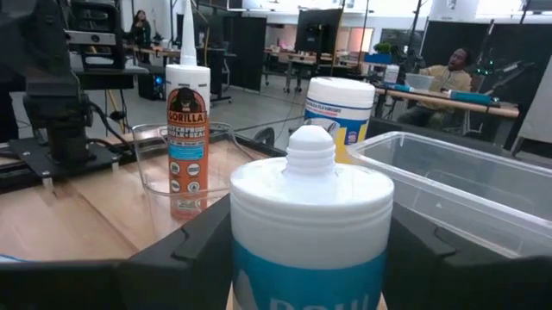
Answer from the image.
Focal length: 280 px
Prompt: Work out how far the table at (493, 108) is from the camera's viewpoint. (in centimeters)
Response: Roughly 204.2 centimeters.

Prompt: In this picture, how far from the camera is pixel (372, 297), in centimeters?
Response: Roughly 7.6 centimeters.

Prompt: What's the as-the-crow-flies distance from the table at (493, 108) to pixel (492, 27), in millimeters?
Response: Roughly 2147 millimeters.

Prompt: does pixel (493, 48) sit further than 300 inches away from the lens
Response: No.

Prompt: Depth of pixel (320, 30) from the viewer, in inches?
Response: Roughly 103.3 inches.

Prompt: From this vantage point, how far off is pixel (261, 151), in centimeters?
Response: Roughly 70.7 centimeters.

